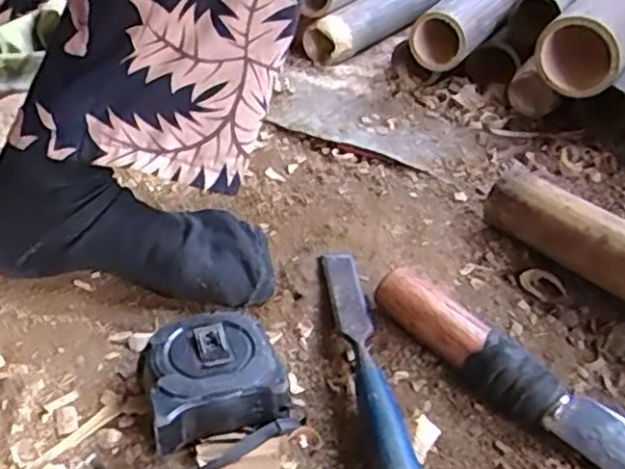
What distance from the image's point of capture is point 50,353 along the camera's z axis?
0.465 meters

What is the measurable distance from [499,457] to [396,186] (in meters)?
0.274

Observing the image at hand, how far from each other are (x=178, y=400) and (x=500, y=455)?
19.3 cm

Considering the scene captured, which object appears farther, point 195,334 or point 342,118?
point 342,118

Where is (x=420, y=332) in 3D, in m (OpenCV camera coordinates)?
(0.072, 0.065, 0.460)

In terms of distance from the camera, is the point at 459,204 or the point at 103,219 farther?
the point at 459,204

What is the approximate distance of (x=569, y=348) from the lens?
0.483m

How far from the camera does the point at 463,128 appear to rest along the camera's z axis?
2.352ft

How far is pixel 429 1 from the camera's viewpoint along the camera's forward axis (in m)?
0.895

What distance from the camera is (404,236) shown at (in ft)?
1.841

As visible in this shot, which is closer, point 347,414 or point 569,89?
point 347,414

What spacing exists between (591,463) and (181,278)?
0.958 ft

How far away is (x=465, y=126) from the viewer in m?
0.720

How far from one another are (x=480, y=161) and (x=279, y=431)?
0.356m

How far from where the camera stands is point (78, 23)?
439 mm

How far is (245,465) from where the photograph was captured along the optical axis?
0.398m

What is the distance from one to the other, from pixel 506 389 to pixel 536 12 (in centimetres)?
48.4

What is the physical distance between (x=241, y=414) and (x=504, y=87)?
50.9cm

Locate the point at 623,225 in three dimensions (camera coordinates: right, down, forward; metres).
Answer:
(0.224, -0.006, 0.495)

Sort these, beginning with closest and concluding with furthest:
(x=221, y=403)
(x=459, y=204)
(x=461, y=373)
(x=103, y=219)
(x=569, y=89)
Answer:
(x=221, y=403)
(x=461, y=373)
(x=103, y=219)
(x=459, y=204)
(x=569, y=89)

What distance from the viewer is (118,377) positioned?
45.0 cm

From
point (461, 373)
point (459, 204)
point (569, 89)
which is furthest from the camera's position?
point (569, 89)

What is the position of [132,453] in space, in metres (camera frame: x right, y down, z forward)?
(-0.106, 0.128, 0.406)
